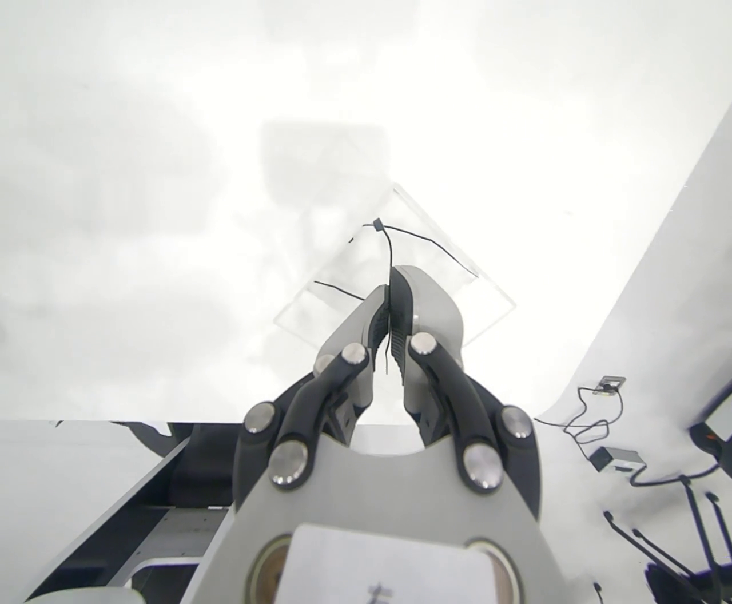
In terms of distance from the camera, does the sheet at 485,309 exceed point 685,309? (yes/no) No.
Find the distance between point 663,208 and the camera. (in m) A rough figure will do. Roughly 0.17 metres.
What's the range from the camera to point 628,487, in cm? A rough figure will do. 167 centimetres, roughly.
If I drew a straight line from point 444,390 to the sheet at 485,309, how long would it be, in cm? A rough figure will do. approx 13 centimetres
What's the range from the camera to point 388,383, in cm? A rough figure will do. Maybe 21 centimetres.
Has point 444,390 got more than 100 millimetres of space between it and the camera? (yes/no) No.
